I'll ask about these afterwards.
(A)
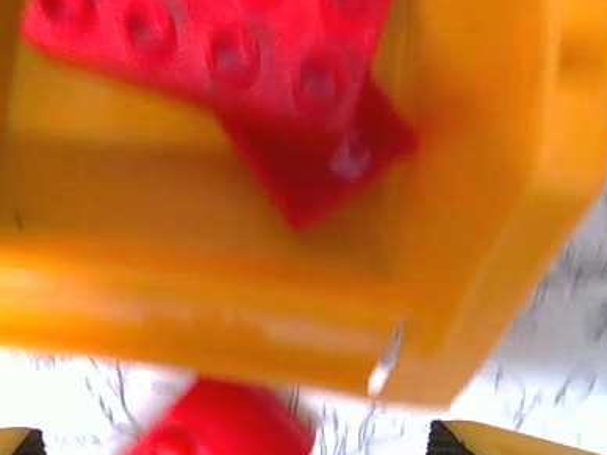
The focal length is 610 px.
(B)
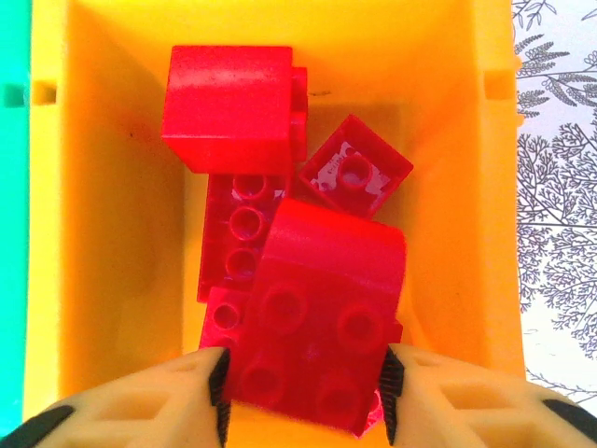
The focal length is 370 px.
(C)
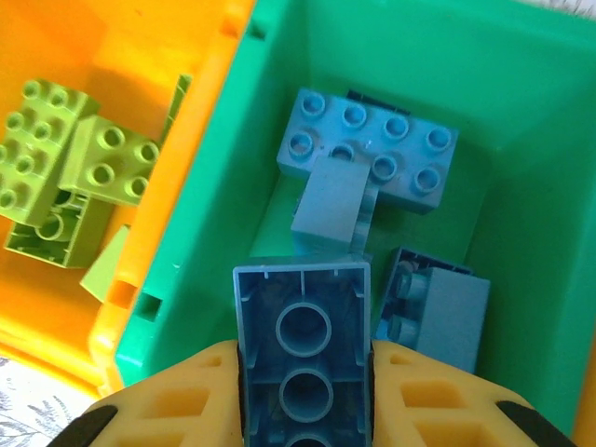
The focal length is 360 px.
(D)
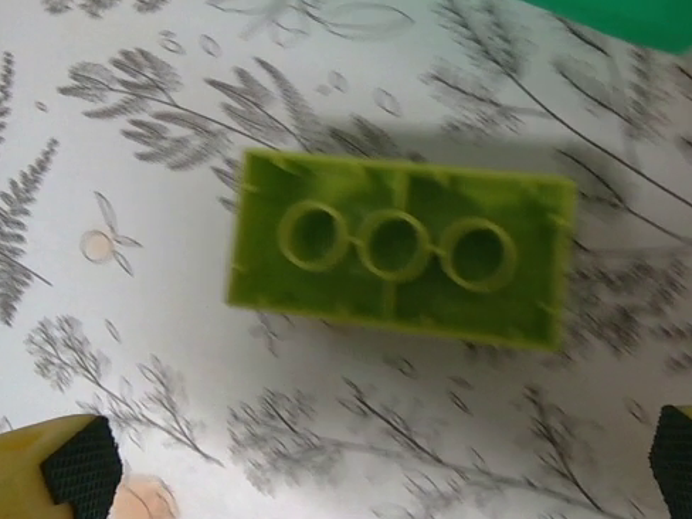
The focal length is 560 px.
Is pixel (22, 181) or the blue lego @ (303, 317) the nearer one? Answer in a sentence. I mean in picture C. Comparing pixel (22, 181) and the blue lego @ (303, 317), the smaller distance from the camera belongs to the blue lego @ (303, 317).
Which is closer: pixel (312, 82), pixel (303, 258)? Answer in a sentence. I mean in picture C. Checking pixel (312, 82) against pixel (303, 258), the one with less depth is pixel (303, 258).
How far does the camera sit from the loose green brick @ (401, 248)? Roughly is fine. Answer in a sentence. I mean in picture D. In camera coordinates, the loose green brick @ (401, 248) has a depth of 11 cm.
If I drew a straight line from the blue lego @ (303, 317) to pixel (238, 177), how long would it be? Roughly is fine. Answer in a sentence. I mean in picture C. Going straight from the blue lego @ (303, 317) to pixel (238, 177) covers 6 cm.
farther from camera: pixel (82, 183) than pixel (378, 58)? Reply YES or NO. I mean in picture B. NO.
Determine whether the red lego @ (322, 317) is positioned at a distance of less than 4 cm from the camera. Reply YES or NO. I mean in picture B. NO.
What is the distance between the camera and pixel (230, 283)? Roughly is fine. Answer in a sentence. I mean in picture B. The distance from the camera to pixel (230, 283) is 14 cm.
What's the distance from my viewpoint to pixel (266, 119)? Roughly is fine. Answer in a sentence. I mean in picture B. Pixel (266, 119) has a depth from the camera of 11 cm.
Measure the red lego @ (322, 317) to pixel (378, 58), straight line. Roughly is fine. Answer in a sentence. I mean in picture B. From the red lego @ (322, 317) to pixel (378, 58) it is 9 cm.
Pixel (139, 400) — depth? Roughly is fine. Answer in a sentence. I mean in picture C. Pixel (139, 400) is at a depth of 6 cm.
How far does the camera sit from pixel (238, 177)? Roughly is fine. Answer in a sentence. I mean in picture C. Pixel (238, 177) appears at a camera distance of 12 cm.
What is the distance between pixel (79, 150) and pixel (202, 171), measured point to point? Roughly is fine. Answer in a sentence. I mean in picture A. The distance of pixel (79, 150) from pixel (202, 171) is about 3 cm.
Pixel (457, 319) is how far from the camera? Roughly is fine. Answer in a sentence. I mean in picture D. The range from the camera to pixel (457, 319) is 10 cm.
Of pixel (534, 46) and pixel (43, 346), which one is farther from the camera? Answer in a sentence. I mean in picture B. Of pixel (43, 346) and pixel (534, 46), the more remote from the camera is pixel (534, 46).
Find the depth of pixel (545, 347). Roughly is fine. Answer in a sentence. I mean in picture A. The distance from the camera to pixel (545, 347) comes out to 16 cm.
